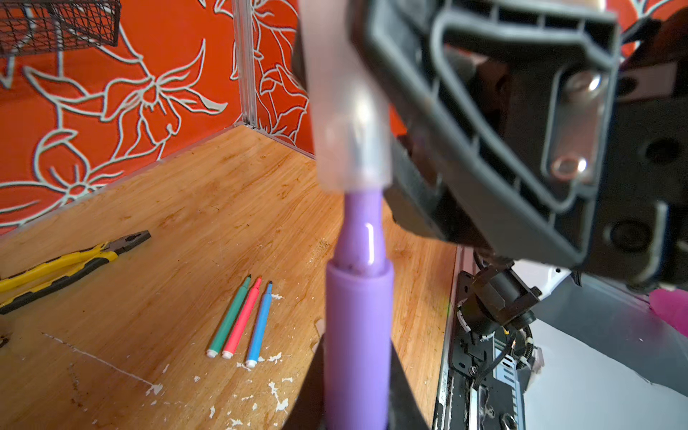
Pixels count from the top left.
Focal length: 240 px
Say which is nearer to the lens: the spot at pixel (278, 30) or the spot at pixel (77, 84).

the spot at pixel (77, 84)

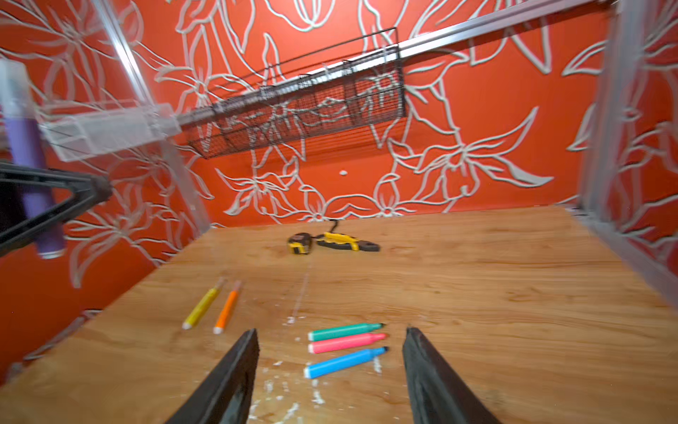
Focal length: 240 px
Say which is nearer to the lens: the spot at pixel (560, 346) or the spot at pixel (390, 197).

the spot at pixel (560, 346)

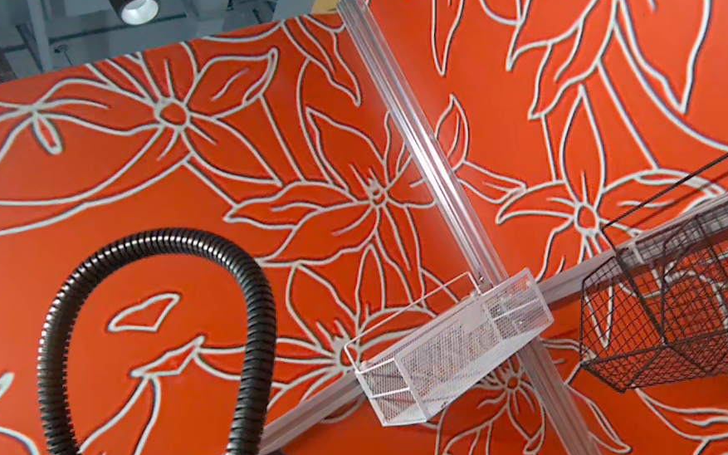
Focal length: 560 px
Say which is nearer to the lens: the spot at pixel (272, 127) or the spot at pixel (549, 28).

the spot at pixel (549, 28)

